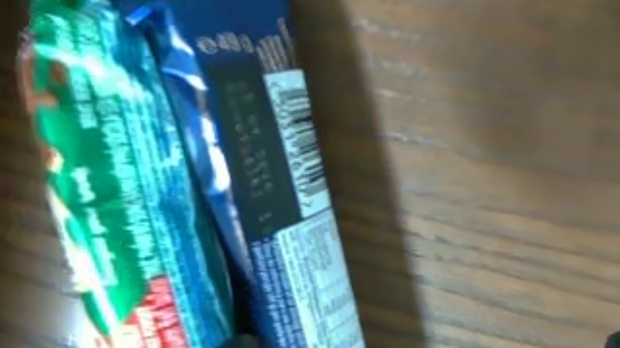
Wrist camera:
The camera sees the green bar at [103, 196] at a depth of 14 centimetres.
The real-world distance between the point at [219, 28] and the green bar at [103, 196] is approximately 4 centimetres.
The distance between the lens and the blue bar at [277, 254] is 13 centimetres.
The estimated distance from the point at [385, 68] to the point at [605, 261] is 7 centimetres.
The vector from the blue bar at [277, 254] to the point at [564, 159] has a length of 7 centimetres.
